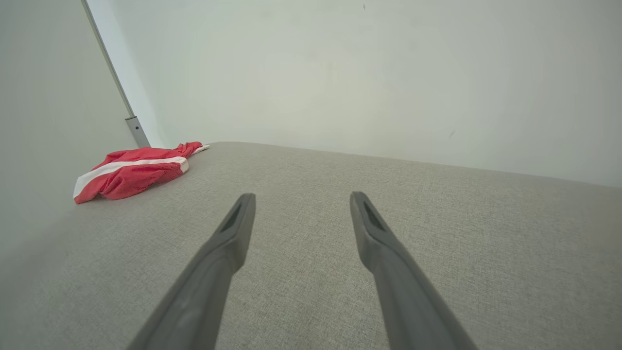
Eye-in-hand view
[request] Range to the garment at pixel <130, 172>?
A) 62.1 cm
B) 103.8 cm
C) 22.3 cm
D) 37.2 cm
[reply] D)
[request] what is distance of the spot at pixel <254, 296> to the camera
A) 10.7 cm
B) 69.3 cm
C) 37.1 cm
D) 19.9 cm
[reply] D)
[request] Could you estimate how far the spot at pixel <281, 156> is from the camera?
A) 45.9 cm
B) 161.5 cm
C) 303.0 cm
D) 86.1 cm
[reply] A)
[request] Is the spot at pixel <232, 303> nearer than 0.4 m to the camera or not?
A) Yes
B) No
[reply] A)
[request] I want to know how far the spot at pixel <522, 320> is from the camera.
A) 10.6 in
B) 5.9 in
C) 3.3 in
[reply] B)
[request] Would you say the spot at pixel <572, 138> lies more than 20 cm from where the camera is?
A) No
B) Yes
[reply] B)
